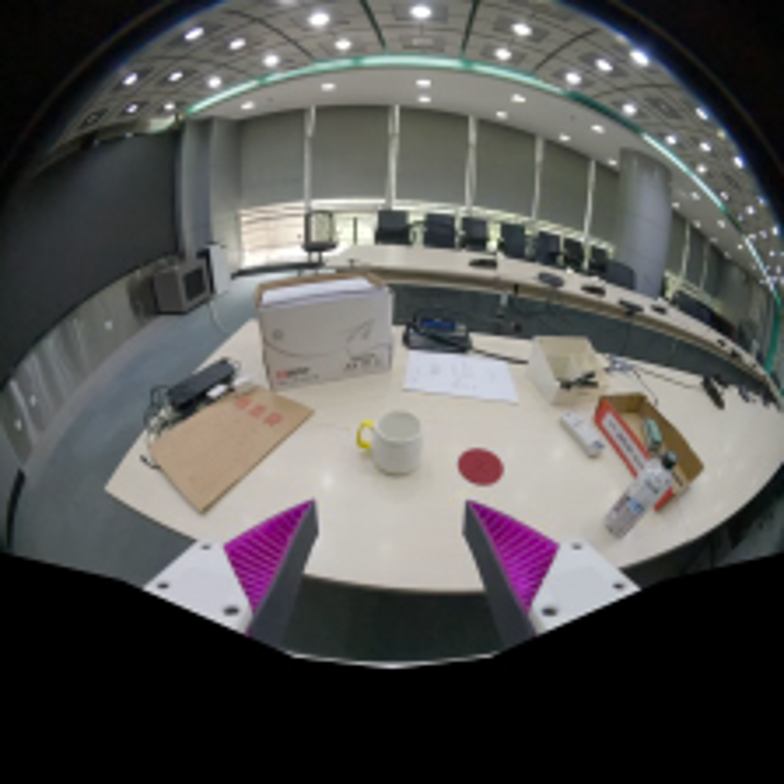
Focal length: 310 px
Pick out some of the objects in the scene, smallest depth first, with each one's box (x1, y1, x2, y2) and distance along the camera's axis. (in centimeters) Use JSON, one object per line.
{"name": "white mug", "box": [357, 410, 424, 476], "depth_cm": 48.8}
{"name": "red round coaster", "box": [458, 448, 504, 486], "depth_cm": 55.4}
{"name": "black electronic device", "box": [168, 360, 238, 413], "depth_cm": 64.3}
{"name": "white cardboard box", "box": [256, 273, 392, 392], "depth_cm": 65.2}
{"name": "white open box", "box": [528, 336, 609, 406], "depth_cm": 76.3}
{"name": "white paper sheet", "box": [402, 350, 518, 402], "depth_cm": 81.4}
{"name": "black electronic device", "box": [402, 312, 472, 354], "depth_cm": 94.4}
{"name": "black office chair", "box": [602, 259, 637, 290], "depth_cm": 280.1}
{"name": "black office chair", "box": [374, 210, 413, 245], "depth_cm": 417.4}
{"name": "black office chair", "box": [301, 210, 340, 262], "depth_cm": 418.8}
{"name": "black office chair", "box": [497, 224, 528, 259], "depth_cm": 428.2}
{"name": "black office chair", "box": [424, 214, 455, 248], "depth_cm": 428.3}
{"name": "black office chair", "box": [536, 231, 564, 266], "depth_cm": 431.6}
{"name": "black office chair", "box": [458, 217, 490, 252], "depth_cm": 437.8}

